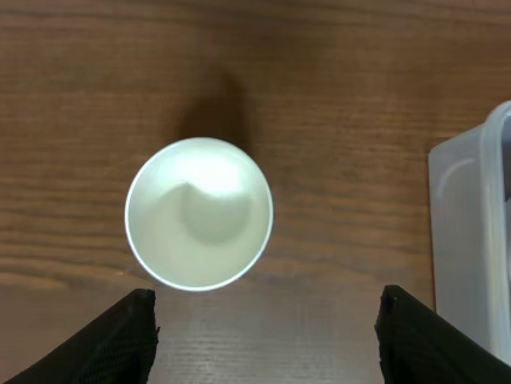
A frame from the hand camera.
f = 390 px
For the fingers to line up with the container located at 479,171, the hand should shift 0.116 m right.
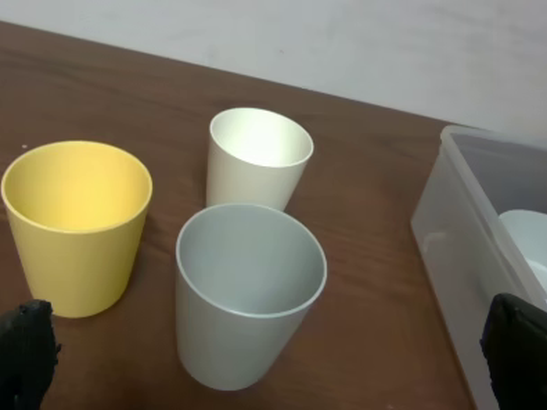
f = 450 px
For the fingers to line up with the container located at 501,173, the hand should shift 0.206 m right.
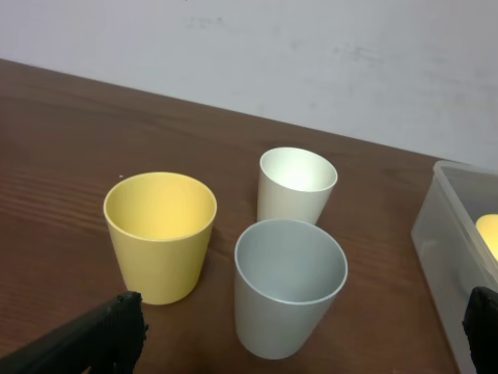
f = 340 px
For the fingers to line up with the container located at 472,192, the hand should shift 0.197 m right.
